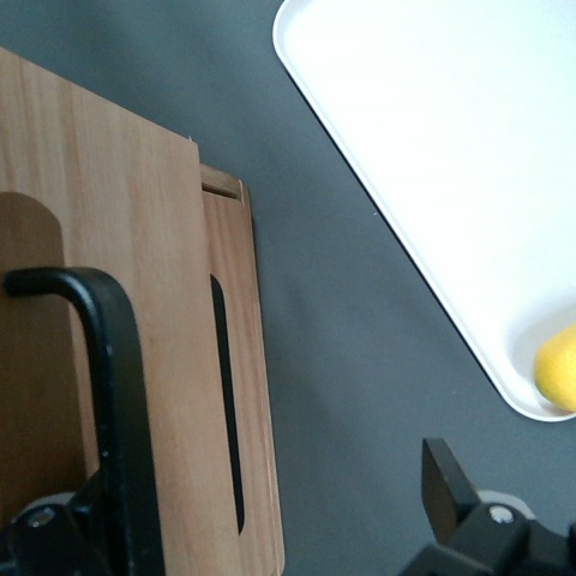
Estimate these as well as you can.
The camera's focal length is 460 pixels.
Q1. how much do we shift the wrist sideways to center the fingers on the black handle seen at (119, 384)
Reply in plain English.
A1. Centering the tool tip on the black handle seen at (119, 384) calls for a sideways translation of 3.7 centimetres left.

